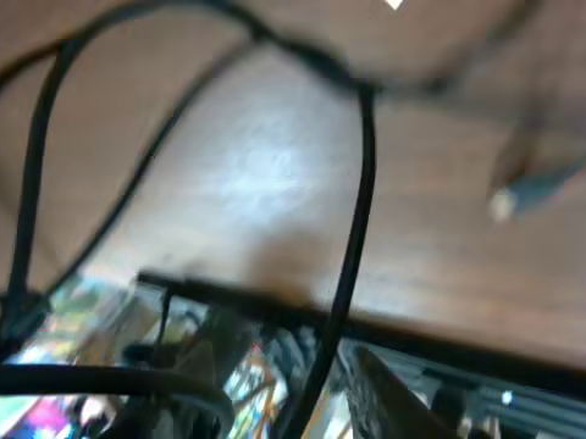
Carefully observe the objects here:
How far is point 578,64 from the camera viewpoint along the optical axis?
6.13 inches

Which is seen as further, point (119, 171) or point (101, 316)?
point (101, 316)

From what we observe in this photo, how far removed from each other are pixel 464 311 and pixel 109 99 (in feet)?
1.075

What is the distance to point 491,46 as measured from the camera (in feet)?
0.547

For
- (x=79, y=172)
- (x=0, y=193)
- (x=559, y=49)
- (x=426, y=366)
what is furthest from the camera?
(x=0, y=193)

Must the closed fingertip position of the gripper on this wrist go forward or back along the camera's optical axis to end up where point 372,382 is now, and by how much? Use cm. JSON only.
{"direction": "back", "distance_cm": 2.2}

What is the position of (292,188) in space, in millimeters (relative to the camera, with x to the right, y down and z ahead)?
(-1, -23, 289)

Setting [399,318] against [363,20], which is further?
[399,318]

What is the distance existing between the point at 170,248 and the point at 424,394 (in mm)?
310

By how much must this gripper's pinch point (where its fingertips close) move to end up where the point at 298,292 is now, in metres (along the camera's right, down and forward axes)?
(0.007, 0.035, 0.286)

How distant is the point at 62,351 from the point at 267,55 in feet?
9.117

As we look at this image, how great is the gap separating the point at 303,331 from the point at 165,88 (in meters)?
0.249

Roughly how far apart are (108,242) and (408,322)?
0.432 m

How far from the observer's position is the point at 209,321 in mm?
457

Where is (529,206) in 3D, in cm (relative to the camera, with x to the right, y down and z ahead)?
(12.2, -0.7, 20.5)

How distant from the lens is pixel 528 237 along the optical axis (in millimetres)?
217

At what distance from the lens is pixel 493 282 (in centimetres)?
25.0

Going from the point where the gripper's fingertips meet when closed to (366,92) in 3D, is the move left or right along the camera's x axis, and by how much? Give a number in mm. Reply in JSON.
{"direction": "right", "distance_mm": 41}

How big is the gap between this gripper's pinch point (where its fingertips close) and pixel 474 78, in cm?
15.3

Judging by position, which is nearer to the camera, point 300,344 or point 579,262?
point 579,262

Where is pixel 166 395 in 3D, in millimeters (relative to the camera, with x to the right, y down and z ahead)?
(-21, 29, 65)

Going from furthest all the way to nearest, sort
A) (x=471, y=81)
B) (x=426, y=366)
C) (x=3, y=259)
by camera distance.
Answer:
(x=3, y=259) → (x=426, y=366) → (x=471, y=81)

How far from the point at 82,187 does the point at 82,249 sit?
0.214m

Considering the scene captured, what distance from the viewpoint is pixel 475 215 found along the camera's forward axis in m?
0.224

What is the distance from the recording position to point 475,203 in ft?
0.721

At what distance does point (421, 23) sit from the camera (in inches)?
6.86

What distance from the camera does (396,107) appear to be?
8.12 inches
